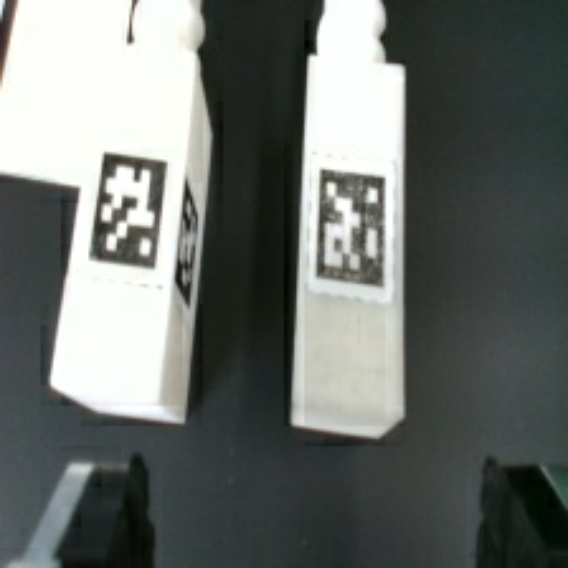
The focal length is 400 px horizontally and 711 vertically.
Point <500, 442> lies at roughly 13.8 cm from the camera.
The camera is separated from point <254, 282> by 14.7 cm.
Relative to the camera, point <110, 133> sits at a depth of 12.3 cm.
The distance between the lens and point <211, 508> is 13.3 cm.
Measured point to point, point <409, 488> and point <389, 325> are 4.0 cm apart.
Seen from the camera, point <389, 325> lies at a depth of 11.4 cm.
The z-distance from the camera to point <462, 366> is 14.2 cm.
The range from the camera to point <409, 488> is 13.5 cm.
